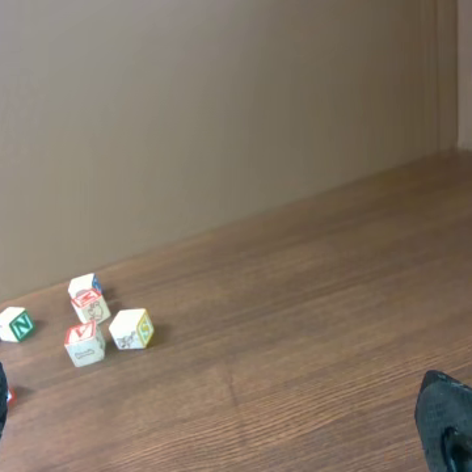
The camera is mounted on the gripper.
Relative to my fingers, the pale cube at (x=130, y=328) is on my left.
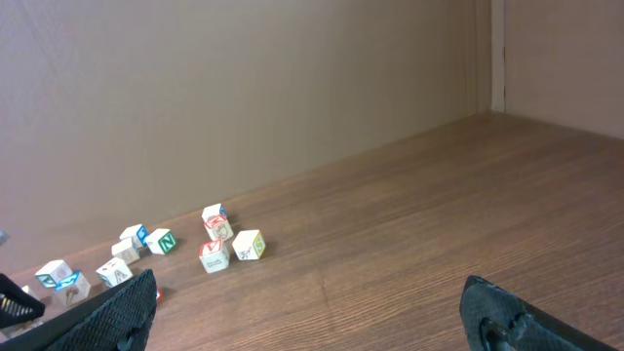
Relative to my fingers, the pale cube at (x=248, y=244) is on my left.
